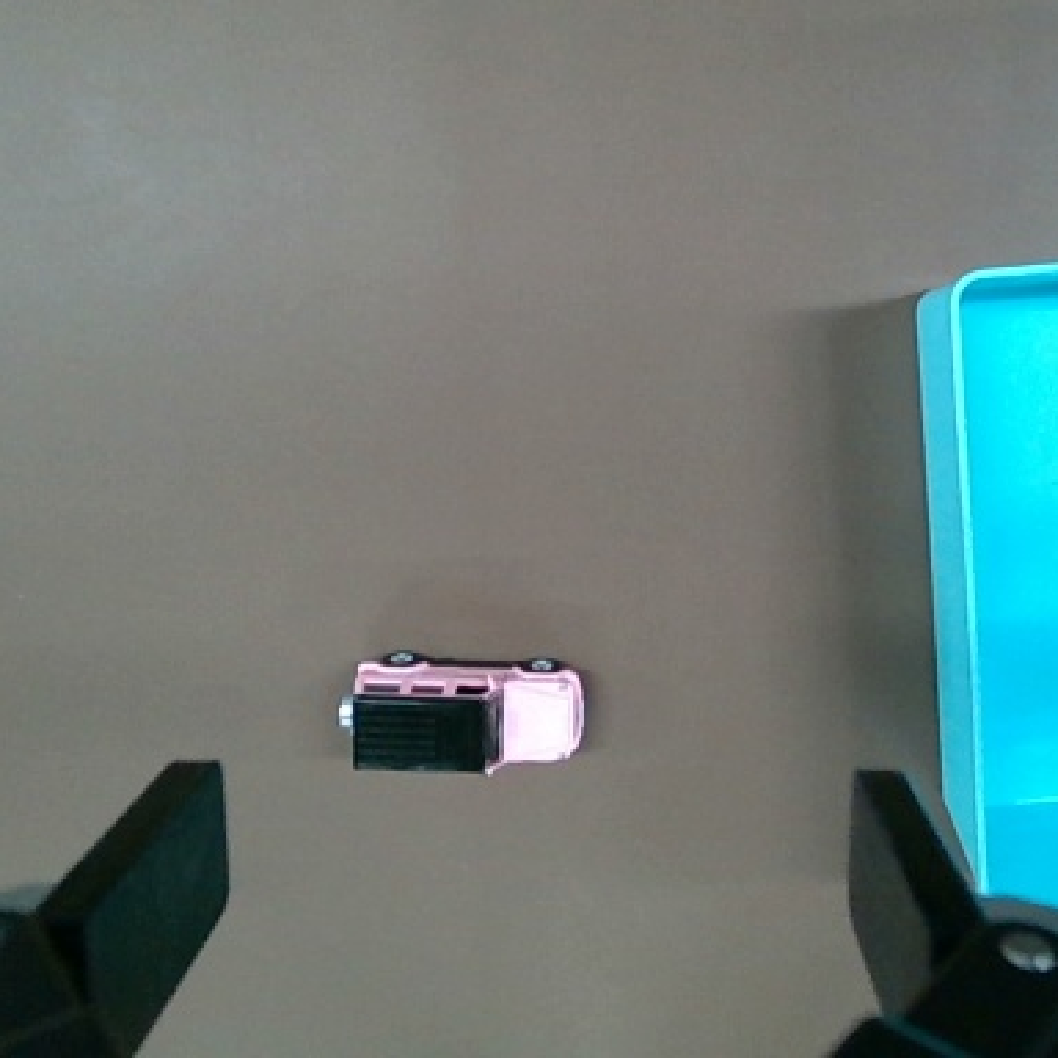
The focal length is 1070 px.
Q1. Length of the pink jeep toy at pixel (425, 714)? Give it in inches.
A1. 5.1 in

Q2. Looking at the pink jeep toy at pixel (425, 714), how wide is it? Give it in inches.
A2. 2.2 in

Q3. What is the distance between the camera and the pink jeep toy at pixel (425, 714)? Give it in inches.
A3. 22.1 in

